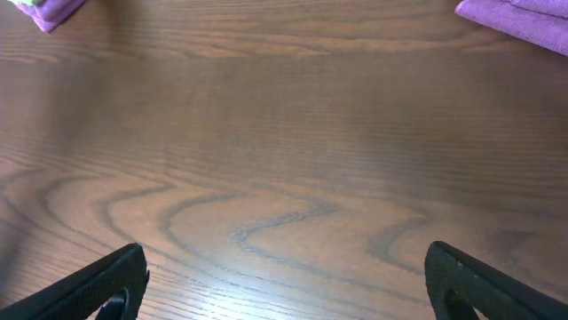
**Where is the cloth at <539, 28> left-right relative to the gripper fingers, and how far (mm)? Tell me briefly.**
I'd say 237mm to the right.

**Estimate the camera's range to the cloth at <539, 28>. Report lengths in mm. Tell me briefly.**
Roughly 265mm from the viewpoint.

